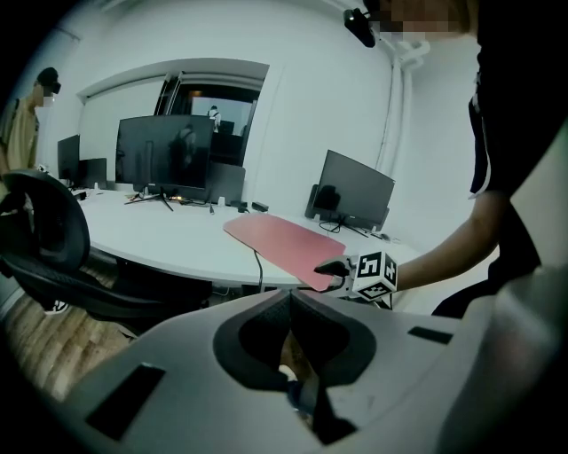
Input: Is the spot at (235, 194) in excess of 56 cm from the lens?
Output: Yes
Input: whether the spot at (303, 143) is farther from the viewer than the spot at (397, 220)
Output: No
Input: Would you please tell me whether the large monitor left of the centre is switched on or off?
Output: Its screen is dark, so it appears to be switched off.
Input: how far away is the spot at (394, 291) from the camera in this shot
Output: 19.7 cm
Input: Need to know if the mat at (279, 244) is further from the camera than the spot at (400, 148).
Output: No
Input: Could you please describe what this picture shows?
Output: A wide-angle view from a gripper shows an office with a long white desk holding several monitors, a pink mat being held near its edge by a device with a black-and-white marker cube, a person standing close by on the right, and another person in a cap at the far left.
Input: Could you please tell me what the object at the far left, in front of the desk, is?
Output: It is a black office chair.
